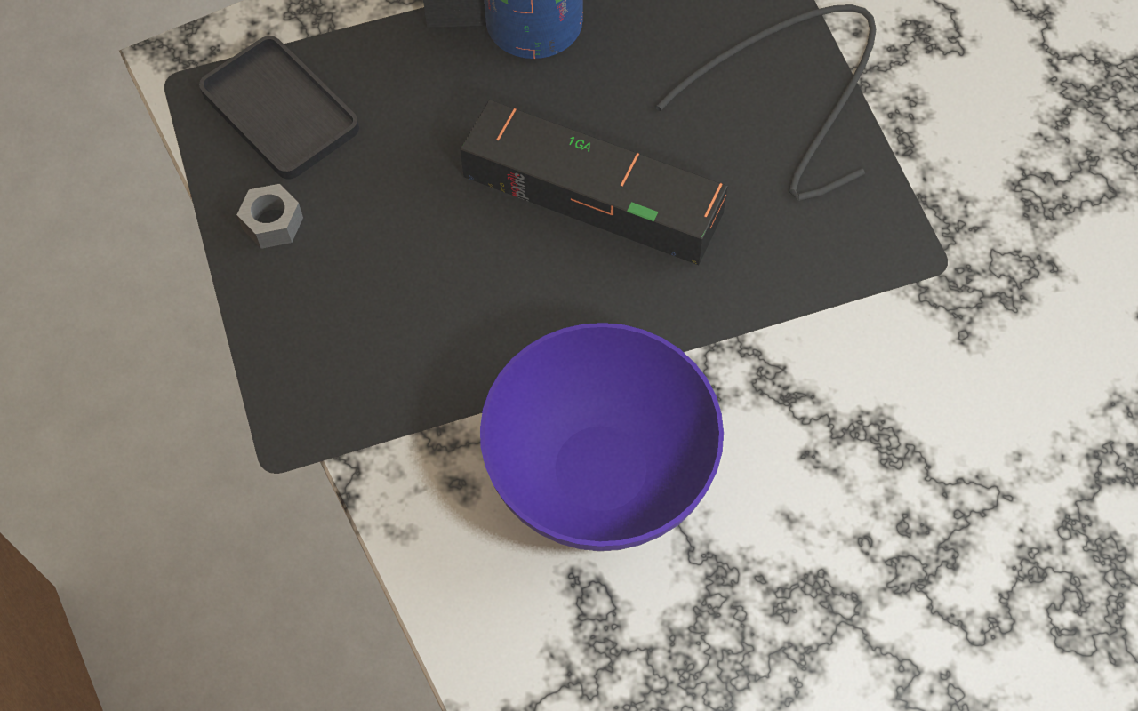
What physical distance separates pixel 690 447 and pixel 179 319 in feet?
4.059

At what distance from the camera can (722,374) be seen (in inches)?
40.29

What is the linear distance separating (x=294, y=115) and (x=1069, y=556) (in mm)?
637

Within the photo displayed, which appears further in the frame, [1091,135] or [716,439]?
[1091,135]

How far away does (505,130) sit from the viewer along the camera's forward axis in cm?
107.2

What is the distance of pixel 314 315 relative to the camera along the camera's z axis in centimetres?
104.7

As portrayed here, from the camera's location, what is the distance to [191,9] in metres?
2.287

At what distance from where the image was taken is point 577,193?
1.049 metres

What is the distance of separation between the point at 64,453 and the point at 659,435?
1.203m

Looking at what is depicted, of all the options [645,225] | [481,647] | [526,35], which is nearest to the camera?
[481,647]

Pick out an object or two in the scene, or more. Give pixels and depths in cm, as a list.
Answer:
- nut [264, 203]: 107.9 cm

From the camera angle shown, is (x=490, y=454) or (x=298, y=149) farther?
(x=298, y=149)

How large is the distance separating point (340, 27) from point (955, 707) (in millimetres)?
678

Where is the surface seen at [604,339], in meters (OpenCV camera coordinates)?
(0.023, -0.010, 0.979)

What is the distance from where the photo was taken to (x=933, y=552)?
963mm

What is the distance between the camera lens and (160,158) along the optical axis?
85.11 inches

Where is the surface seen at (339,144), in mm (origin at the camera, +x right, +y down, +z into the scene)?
(-172, -158, 1110)

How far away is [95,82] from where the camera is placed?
222.6 cm
